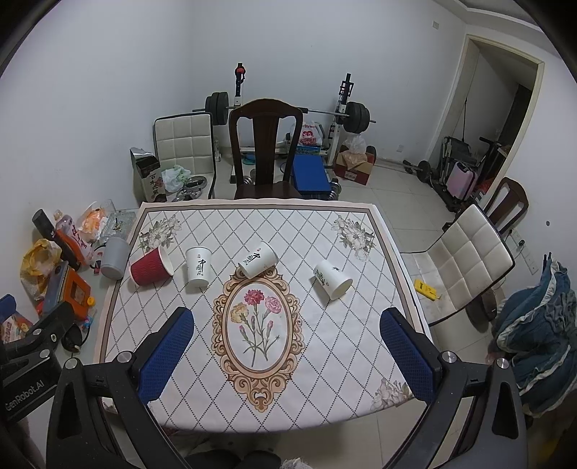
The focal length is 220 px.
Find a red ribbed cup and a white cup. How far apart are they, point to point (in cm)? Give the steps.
Red ribbed cup: pixel (150, 266), depth ≈ 48.6 cm
White cup: pixel (197, 266), depth ≈ 51.7 cm
Gap across the image ≈ 12.4 cm
Depth gap = 51.7 - 48.6 = 3.1 cm
Total distance = √(gap across the image² + depth gap²) = √(12.4² + 3.1²) = 12.8 cm
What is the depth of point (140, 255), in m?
0.577
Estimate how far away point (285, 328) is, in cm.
50.1
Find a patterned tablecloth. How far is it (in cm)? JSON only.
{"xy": [325, 343], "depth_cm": 48.4}
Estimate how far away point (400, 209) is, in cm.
205.2
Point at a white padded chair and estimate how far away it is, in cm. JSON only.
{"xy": [465, 260], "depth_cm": 84.7}
